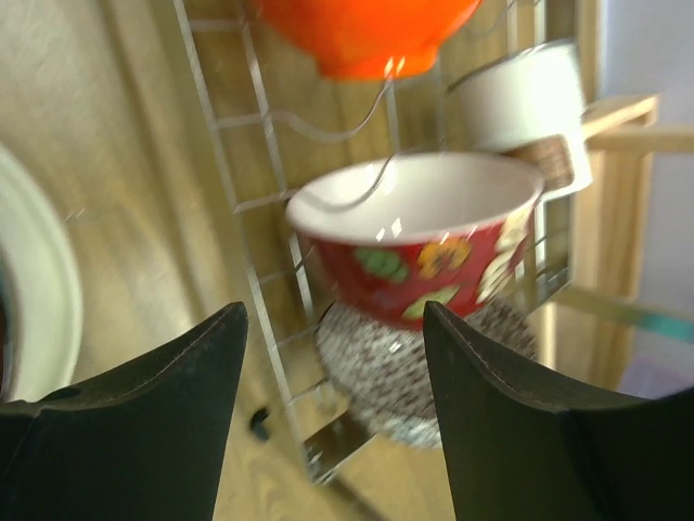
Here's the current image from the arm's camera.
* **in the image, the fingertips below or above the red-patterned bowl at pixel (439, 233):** below
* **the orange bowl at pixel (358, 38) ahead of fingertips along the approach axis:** 8.6 cm
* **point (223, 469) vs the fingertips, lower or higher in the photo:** lower
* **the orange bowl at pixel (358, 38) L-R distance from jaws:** right: 1.0 cm
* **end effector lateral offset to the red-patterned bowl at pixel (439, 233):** right: 3.9 cm
